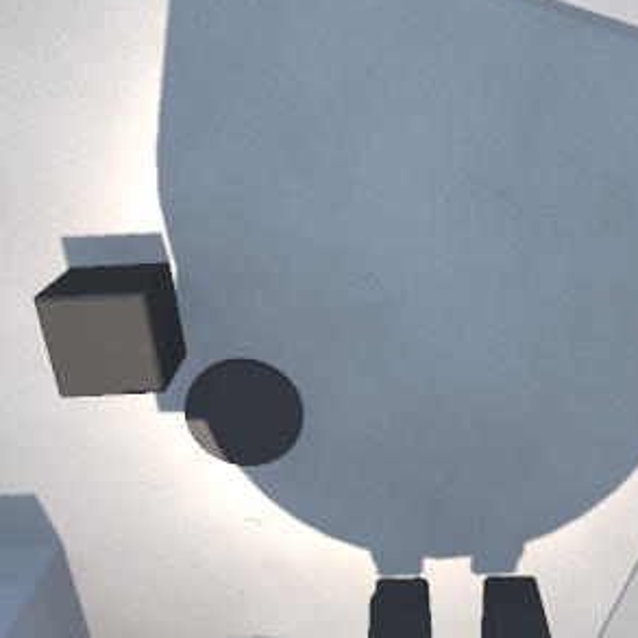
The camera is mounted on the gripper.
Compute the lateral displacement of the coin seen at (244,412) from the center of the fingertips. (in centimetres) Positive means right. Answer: -3.8
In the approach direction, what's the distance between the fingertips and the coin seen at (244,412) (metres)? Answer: 0.016
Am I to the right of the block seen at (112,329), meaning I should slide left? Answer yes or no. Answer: Yes.
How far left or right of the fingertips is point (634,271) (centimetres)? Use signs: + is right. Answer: +3.0
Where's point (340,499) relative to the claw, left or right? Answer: left
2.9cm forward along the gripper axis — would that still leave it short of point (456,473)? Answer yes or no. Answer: No.
